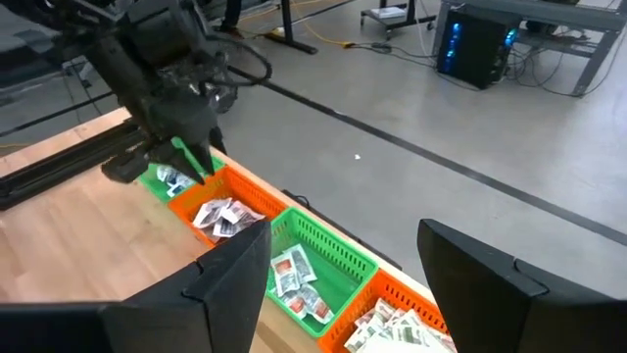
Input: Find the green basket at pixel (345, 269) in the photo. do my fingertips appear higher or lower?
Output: Higher
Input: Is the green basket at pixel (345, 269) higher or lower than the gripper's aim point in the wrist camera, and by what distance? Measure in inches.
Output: Down: 8.2 inches
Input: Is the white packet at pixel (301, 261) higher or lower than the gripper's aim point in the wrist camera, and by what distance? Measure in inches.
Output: Down: 8.2 inches
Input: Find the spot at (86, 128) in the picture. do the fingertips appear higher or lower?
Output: Lower
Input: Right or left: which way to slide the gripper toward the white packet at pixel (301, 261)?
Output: Left
